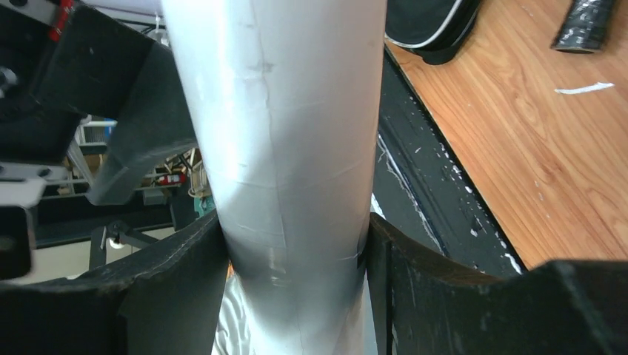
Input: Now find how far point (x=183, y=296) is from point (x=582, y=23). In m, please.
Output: 0.282 meters
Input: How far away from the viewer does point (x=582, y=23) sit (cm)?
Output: 20.9 centimeters
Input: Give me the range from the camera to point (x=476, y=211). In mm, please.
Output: 307 millimeters
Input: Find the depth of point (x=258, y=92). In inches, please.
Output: 2.9 inches
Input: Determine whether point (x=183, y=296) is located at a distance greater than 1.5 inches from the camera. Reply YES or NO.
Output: YES
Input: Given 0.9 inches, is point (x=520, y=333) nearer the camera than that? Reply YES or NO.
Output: NO
